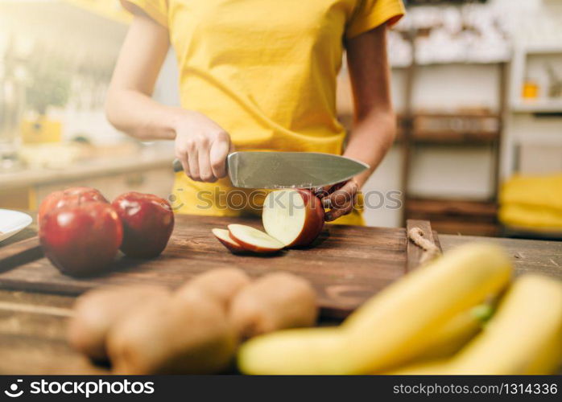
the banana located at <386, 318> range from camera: 53.7 centimetres
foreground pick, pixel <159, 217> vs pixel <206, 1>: pixel <159, 217>
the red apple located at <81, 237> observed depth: 71.7 centimetres
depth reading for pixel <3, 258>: 75.3 centimetres
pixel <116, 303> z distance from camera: 57.1 centimetres
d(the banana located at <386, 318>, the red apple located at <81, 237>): 33.3 centimetres
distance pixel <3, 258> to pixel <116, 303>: 24.3 centimetres
